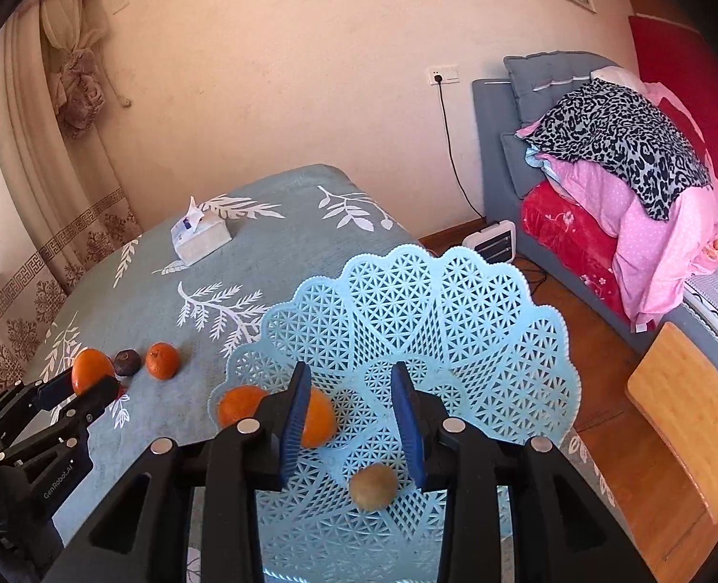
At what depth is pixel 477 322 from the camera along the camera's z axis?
0.182m

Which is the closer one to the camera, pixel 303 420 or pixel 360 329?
pixel 303 420

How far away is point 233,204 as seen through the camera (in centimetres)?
56.9

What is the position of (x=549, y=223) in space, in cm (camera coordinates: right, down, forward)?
(83.6, -30.0, 107.4)

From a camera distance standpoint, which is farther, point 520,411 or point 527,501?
point 520,411

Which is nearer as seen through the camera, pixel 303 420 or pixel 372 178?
pixel 303 420

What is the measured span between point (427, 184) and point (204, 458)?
151.5 cm

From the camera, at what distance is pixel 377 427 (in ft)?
0.571

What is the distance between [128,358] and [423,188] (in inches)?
56.06

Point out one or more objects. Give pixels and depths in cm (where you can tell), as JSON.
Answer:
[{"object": "wooden stool", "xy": [686, 415]}, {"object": "small heater", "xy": [493, 240], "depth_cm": 122.3}, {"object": "tan fruit", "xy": [373, 486], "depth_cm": 12.7}, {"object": "basket", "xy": [447, 309], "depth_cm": 20.0}]

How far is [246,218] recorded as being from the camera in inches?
20.20

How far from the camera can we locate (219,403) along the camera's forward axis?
173 mm

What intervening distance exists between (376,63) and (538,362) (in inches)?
53.14

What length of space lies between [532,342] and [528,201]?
1.326 metres

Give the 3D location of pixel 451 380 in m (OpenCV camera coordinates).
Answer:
(0.061, 0.058, 0.182)

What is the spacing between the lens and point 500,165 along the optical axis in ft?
4.157

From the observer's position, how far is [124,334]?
1.094ft

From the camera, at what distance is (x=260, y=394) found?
170 mm
